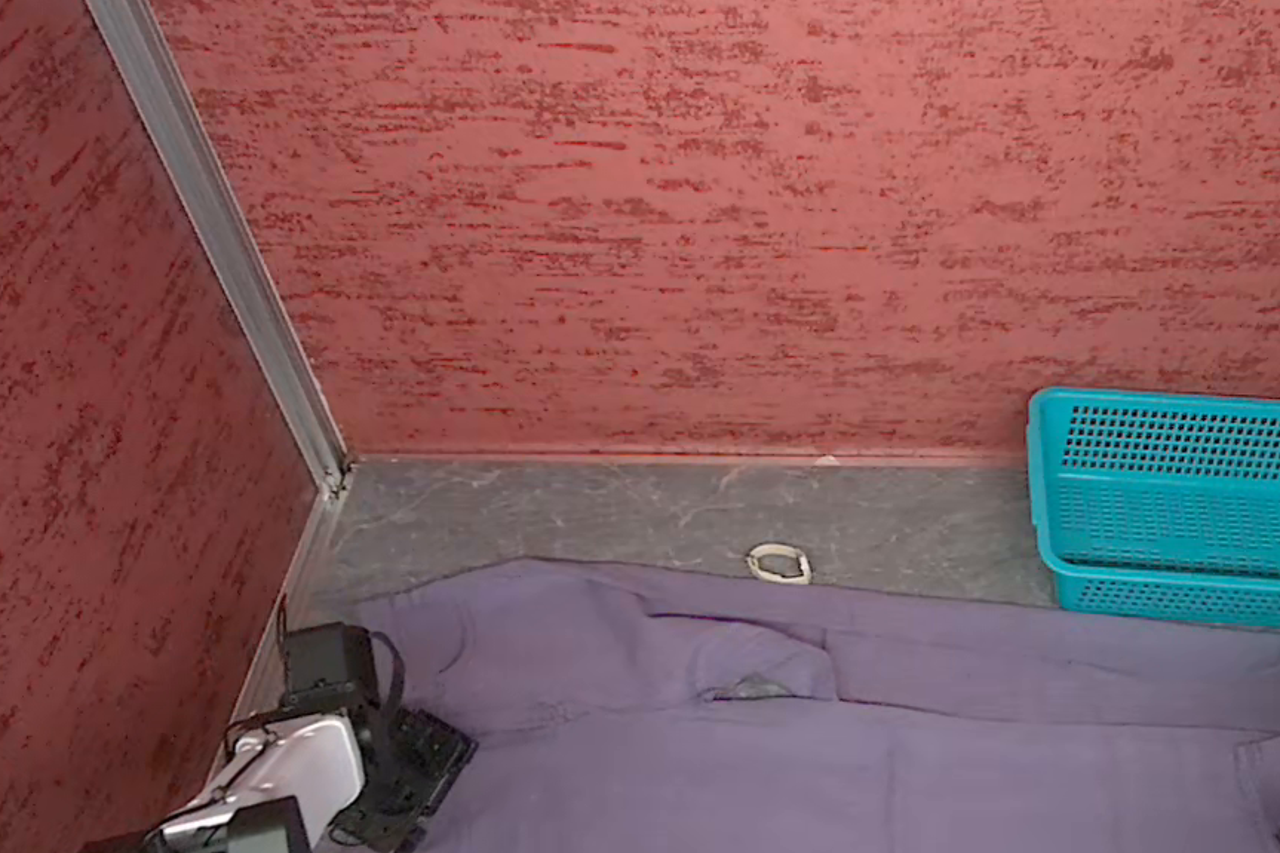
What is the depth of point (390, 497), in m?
1.212
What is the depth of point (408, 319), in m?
1.127
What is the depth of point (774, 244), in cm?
104.5
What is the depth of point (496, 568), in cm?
111.3
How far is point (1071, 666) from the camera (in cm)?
105.9
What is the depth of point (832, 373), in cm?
117.4
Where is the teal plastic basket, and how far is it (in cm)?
(1245, 509), 120.2 cm
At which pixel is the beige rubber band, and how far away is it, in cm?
(779, 568), 114.7 cm
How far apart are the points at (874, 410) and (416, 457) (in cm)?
53.9
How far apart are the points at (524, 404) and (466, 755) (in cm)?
47.9
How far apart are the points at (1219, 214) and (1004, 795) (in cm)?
58.5
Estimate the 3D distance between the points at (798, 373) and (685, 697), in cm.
38.6
